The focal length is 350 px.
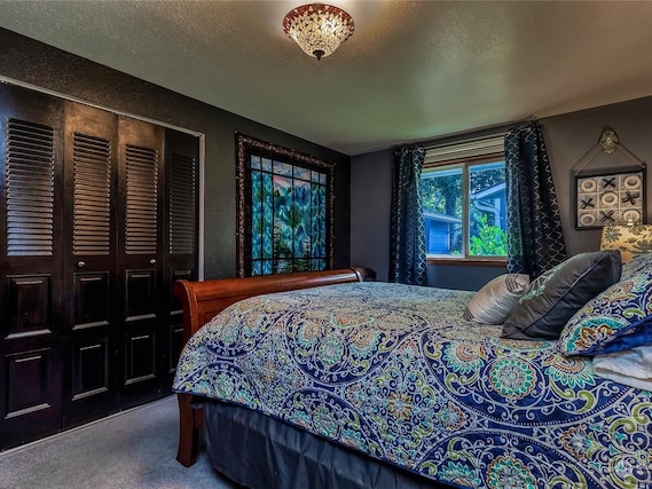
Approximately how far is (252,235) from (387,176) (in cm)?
192

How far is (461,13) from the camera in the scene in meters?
1.85

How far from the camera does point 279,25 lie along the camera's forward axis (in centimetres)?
199

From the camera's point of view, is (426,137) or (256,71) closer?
(256,71)

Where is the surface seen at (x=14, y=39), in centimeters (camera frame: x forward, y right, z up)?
(210, -183, 121)

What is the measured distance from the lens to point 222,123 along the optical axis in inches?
127

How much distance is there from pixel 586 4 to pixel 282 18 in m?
1.56

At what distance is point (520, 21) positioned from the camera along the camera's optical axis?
6.21 feet

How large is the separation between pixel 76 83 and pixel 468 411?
9.55ft

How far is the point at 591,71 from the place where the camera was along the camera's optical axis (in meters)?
2.42

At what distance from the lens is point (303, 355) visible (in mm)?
1451

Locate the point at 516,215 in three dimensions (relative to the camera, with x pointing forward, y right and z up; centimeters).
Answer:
(333, 183, 27)

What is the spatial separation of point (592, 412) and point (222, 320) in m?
1.51

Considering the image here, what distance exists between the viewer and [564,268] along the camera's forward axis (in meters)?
1.24

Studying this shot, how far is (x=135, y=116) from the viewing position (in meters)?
2.63

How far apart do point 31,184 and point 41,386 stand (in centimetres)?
122

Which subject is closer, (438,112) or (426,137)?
(438,112)

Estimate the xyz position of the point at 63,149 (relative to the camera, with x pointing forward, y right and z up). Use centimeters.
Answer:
(227, -167, 60)

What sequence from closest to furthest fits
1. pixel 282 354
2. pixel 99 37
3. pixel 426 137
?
pixel 282 354
pixel 99 37
pixel 426 137

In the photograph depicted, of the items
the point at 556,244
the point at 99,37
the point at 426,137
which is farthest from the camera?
the point at 426,137

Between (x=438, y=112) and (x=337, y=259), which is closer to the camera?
(x=438, y=112)

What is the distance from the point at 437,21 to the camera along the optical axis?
1.91m

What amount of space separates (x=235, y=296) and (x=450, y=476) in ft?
4.89
